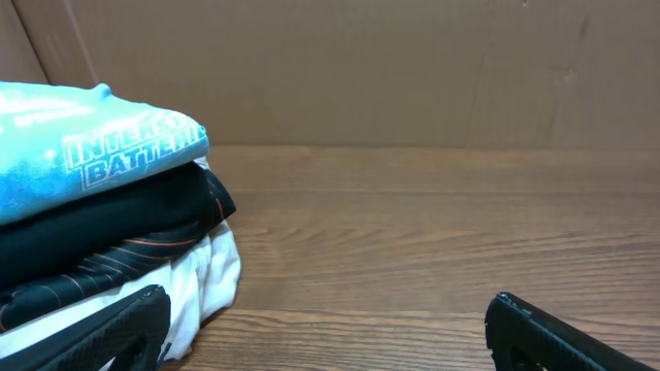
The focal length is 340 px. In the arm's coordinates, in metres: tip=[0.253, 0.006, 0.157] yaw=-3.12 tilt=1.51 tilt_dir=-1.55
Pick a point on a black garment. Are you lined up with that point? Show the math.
Black garment: pixel (147, 206)
Where the gripper would land if it went straight down: below the picture
Offset right in the picture ≈ -0.141 m
Offset up in the picture ≈ 0.148 m
Picture right, in the arm's axes = (cos(yaw), sin(yaw)) = (cos(-3.12), sin(-3.12)) = (-1.000, -0.022)
Picture up, in the arm's axes = (-sin(yaw), cos(yaw)) = (0.022, -1.000)
Move = offset right · picture right + offset up · picture up = -0.141 · (-1.000, -0.022) + 0.148 · (0.022, -1.000) = (0.144, -0.145) m
New position = tip + move = (0.253, 0.006) + (0.144, -0.145) = (0.397, -0.139) m
Length of the move = √(0.144² + (-0.145)²) = 0.204 m
Lined up (within 0.02 m)? 0.204 ≥ 0.02, so no
